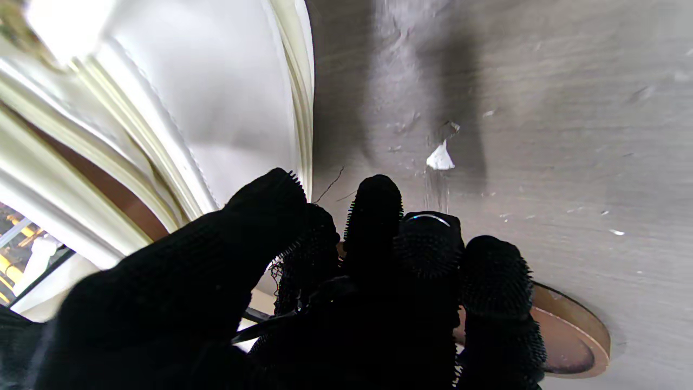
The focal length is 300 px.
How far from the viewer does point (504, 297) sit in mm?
82

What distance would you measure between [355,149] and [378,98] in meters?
0.04

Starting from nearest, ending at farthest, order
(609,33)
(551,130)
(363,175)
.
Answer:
1. (609,33)
2. (551,130)
3. (363,175)

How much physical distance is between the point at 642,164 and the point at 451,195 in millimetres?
67

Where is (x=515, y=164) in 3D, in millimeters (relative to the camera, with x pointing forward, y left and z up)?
(115, -69, 16)

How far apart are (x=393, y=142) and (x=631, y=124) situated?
0.262ft

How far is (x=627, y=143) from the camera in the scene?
9.0 centimetres

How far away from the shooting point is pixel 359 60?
11.4 cm

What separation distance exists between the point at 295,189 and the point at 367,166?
7.6 centimetres

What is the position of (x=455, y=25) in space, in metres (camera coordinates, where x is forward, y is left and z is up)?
(0.089, -0.035, 0.055)

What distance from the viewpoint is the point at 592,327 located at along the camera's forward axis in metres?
0.16

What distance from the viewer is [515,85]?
9.4 cm

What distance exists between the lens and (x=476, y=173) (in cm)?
12.8

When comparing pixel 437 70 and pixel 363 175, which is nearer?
pixel 437 70

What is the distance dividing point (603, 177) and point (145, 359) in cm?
14.0

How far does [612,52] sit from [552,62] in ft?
0.04

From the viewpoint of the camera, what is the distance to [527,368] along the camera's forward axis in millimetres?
84

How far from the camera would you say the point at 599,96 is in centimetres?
8.4

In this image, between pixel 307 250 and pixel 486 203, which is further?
pixel 486 203

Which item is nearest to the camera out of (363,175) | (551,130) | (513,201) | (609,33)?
(609,33)

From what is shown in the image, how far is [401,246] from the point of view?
0.293 ft

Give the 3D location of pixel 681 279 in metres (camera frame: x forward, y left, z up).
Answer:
(0.116, -0.138, -0.029)

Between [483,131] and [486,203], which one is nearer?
[483,131]
